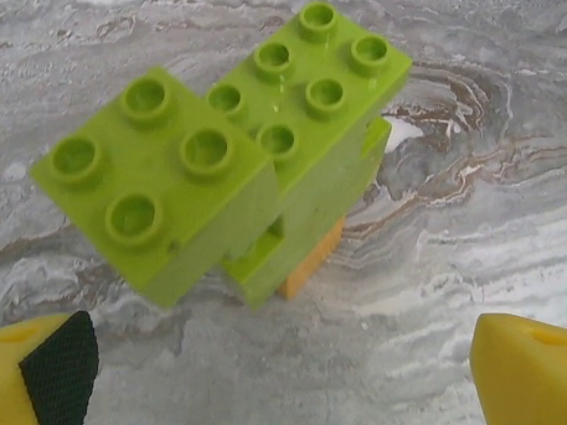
[request] Suppose the lime-green four-stud lego brick at (163, 182) stays put and the lime-green six-stud plastic lego brick at (309, 94) gets nudged toward it. Seen from the camera, does the lime-green six-stud plastic lego brick at (309, 94) slide left or right?
[reply] Left.
[request] To grab the lime-green four-stud lego brick at (163, 182) from the side while staying clear of the lime-green six-stud plastic lego brick at (309, 94), approach from its right or left side, camera's view?
[reply] Left.
